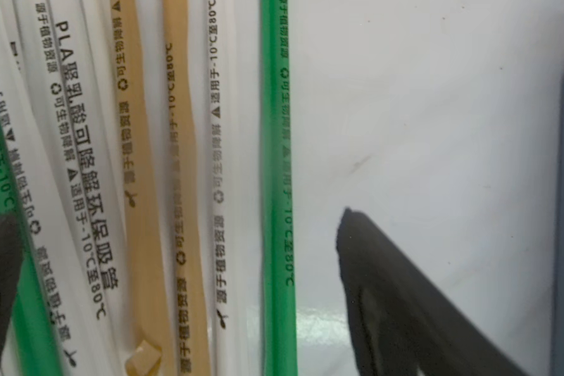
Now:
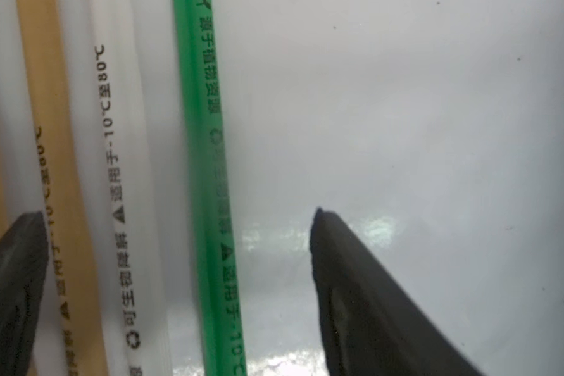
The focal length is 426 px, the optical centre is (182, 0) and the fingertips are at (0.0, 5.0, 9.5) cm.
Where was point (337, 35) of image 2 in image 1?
[370, 27]
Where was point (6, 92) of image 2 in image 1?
[148, 18]
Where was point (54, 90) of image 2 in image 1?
[181, 21]
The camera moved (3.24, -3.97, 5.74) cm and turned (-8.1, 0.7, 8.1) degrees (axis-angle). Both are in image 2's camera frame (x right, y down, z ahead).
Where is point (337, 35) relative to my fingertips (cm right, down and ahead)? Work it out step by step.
Same point in image 1: (370, 27)
Lens distortion: small
Corrected for the turn = (370, 27) rotated by (8.1, -0.7, -8.1) degrees = (362, -60)
Shift in y = -60 - 35 = -95 px
Pixels from centre = -60 - 0 = -60 px
Depth = (focal length · move down - pixels from centre · move ahead) / shift = (426 · (-3.97) - (-60) · 5.74) / (-95) = (-1691.22 - (-344.4)) / (-95) = -1346.82 / (-95) = 14.2 cm
Right of the camera = (x - centre x) · depth / focal length = (337 - 182) · 14.2 / 426 = 5.2 cm
Down from the camera = (y - centre y) · depth / focal length = (35 - 0) · 14.2 / 426 = 1.2 cm
Offset = (right, down, depth) - fingertips = (5.2, 1.2, 14.2) - (0.0, 5.0, 9.5) = (5.2, -3.8, 4.7) cm
Is that point where the fingertips would close? no
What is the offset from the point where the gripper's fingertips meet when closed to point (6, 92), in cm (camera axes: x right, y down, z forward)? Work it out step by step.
Same point in image 1: (148, 18)
Lens distortion: small
Corrected for the turn = (148, 18) rotated by (8.1, -0.7, -8.1) degrees = (141, -37)
Shift in x = 141 - 6 = 135 px
Pixels from centre = 141 - 182 = -41 px
Depth = (focal length · move right - pixels from centre · move ahead) / shift = (426 · 3.24 - (-41) · 5.74) / 135 = (1380.24 - (-235.34)) / 135 = 1615.58 / 135 = 12.0 cm
Right of the camera ≈ -5.0 cm
Down from the camera ≈ 2.4 cm
Offset = (right, down, depth) - fingertips = (-5.0, 2.4, 12.0) - (0.0, 5.0, 9.5) = (-5.0, -2.6, 2.5) cm
Is that point where the fingertips would close? no
